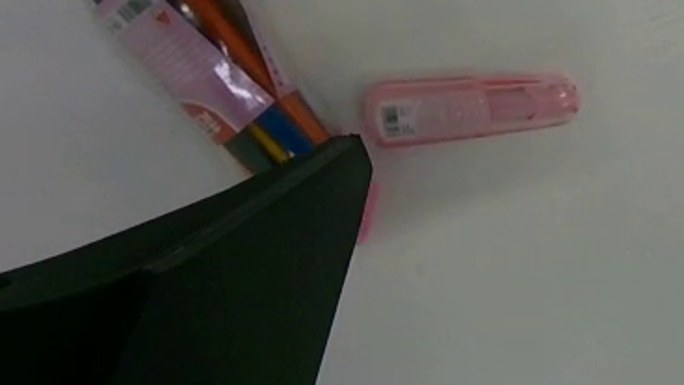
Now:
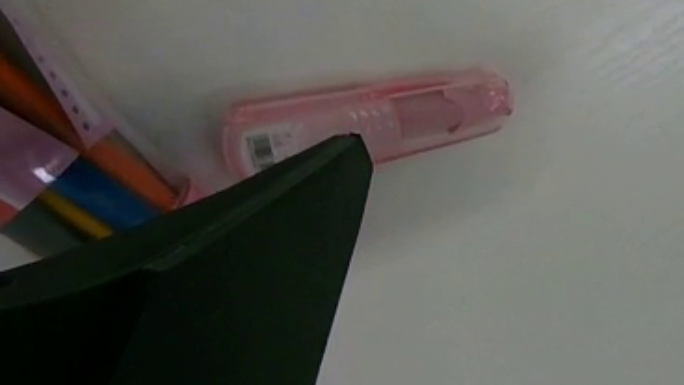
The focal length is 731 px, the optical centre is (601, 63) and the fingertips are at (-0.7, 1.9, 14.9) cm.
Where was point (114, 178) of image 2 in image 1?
[295, 123]
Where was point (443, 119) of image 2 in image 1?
[522, 110]
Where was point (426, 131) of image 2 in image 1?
[510, 117]
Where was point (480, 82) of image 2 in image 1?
[553, 84]
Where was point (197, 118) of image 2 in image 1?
[353, 88]
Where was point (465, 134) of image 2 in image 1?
[540, 123]
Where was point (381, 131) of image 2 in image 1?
[476, 114]
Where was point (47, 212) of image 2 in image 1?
[252, 138]
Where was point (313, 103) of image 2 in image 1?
[430, 87]
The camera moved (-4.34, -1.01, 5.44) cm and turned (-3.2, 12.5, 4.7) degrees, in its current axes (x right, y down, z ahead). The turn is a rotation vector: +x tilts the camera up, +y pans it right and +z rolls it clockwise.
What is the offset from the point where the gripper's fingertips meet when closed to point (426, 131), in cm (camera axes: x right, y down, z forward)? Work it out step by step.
In image 1: (510, 117)
Lens distortion: small
Corrected for the turn = (510, 117) rotated by (3.2, -12.5, -4.7) degrees = (345, 92)
Disparity in x = 345 − 426 = -81 px
Pixels from centre = 345 − 601 = -256 px
Depth = (focal length × move right − pixels from centre × move ahead) ÷ disparity = (731 × (-4.34) − (-256) × 5.44) ÷ (-81) = (-3172.54 − (-1392.64)) ÷ (-81) = -1779.9 ÷ (-81) = 22.0 cm
Right of the camera = (x − centre x) × depth ÷ focal length = (426 − 601) × 22.0 ÷ 731 = -5.3 cm
Down from the camera = (y − centre y) × depth ÷ focal length = (131 − 63) × 22.0 ÷ 731 = 2.0 cm
Offset = (right, down, depth) − fingertips = (-5.3, 2.0, 22.0) − (-0.7, 1.9, 14.9) = (-4.6, 0.1, 7.1) cm
Would the fingertips close on that exact spot? no
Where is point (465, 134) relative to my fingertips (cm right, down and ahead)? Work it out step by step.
In image 1: (540, 123)
Lens distortion: small
Corrected for the turn = (540, 123) rotated by (3.2, -12.5, -4.7) degrees = (378, 95)
Disparity in x = 378 − 465 = -87 px
Pixels from centre = 378 − 601 = -223 px
Depth = (focal length × move right − pixels from centre × move ahead) ÷ disparity = (731 × (-4.34) − (-223) × 5.44) ÷ (-87) = (-3172.54 − (-1213.12)) ÷ (-87) = -1959.42 ÷ (-87) = 22.5 cm
Right of the camera = (x − centre x) × depth ÷ focal length = (465 − 601) × 22.5 ÷ 731 = -4.2 cm
Down from the camera = (y − centre y) × depth ÷ focal length = (134 − 63) × 22.5 ÷ 731 = 2.2 cm
Offset = (right, down, depth) − fingertips = (-4.2, 2.2, 22.5) − (-0.7, 1.9, 14.9) = (-3.5, 0.3, 7.6) cm
Would the fingertips close on that exact spot? no
